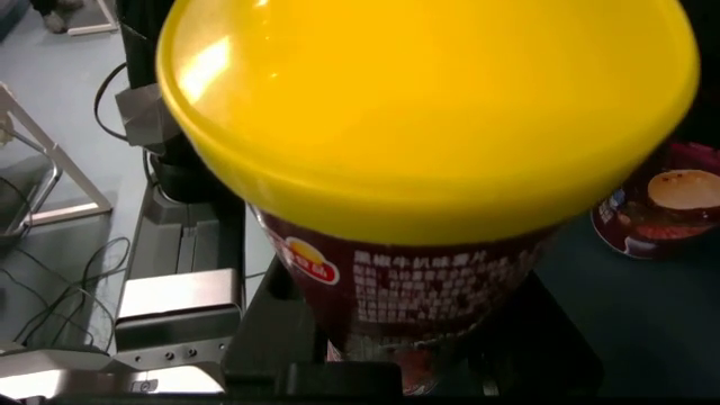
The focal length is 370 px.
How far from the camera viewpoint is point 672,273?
298 millimetres

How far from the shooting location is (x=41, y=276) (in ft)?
4.845

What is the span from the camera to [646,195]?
234 mm

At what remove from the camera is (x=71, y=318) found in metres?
1.362

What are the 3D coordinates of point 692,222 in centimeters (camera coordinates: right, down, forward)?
(21.2, 1.2, 23.4)

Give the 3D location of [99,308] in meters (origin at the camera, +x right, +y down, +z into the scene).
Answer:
(-0.976, 0.398, 1.380)

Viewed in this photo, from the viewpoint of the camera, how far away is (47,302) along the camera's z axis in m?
1.406

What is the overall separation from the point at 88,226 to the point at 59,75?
1465 mm

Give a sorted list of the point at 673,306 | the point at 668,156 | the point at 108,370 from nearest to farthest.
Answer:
the point at 668,156
the point at 673,306
the point at 108,370

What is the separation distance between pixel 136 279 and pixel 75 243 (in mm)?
1450

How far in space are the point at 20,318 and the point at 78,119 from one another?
4.056 ft

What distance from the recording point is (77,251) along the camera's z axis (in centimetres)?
154.3

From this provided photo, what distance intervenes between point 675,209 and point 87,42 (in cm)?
347.6

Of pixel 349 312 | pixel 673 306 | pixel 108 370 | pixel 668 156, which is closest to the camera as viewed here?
pixel 349 312

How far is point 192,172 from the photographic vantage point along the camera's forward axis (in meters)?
0.500

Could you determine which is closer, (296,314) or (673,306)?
(296,314)

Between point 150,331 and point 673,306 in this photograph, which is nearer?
point 673,306

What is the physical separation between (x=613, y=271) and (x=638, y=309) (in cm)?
3.3

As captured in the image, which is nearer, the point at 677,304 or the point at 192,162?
the point at 677,304

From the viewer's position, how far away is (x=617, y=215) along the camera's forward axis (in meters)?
0.265

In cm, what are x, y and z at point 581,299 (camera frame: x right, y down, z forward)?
(17.2, 7.5, 28.6)

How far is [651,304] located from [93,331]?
1.621 meters

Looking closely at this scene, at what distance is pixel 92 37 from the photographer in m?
2.710
